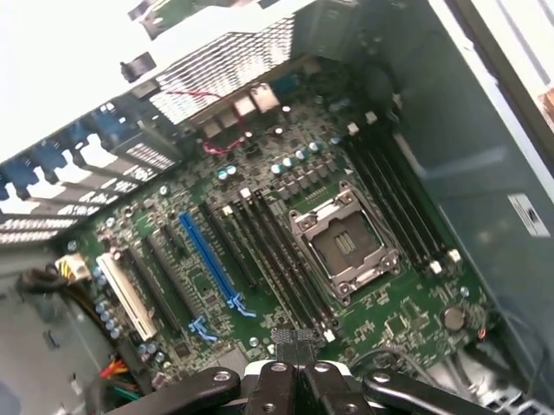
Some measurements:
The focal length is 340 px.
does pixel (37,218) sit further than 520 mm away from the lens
no
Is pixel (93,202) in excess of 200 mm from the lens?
yes
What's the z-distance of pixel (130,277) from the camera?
Roughly 319 mm from the viewpoint.
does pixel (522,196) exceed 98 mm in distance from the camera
yes
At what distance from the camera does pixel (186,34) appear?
Pixel (186,34) sits about 174 mm away.
